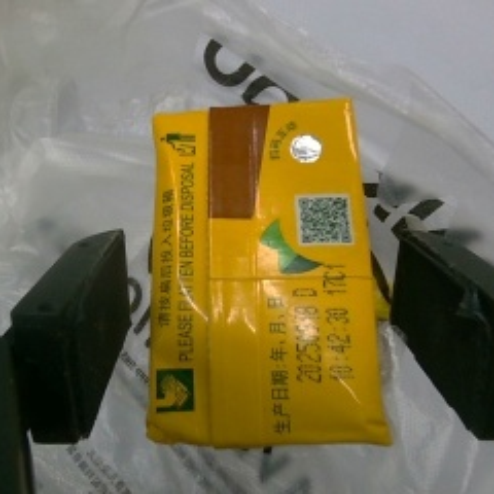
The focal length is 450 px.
* **the yellow drink carton at (264, 272) size along longest axis (millimeters):** 62
* **the yellow drink carton at (264, 272) width (millimeters):** 40
* **the yellow drink carton at (264, 272) depth value (millimeters):** 77
